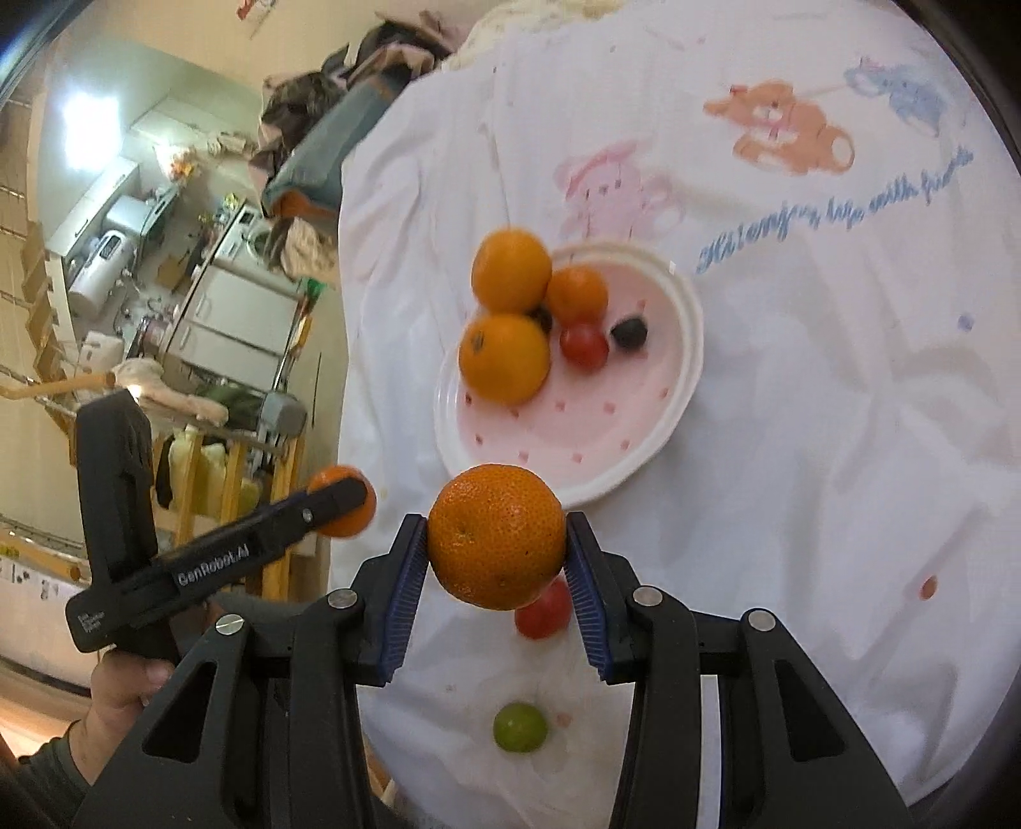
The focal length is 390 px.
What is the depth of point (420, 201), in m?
0.456
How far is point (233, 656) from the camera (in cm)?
5.2
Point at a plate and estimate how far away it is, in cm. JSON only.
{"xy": [586, 433], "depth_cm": 23.8}
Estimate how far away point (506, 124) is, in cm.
35.7
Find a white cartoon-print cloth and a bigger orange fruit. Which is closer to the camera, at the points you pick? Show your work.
White cartoon-print cloth: pixel (817, 511), depth: about 12.8 cm
Bigger orange fruit: pixel (498, 530), depth: about 10.1 cm
Depths: 10.1 < 12.8
Answer: bigger orange fruit
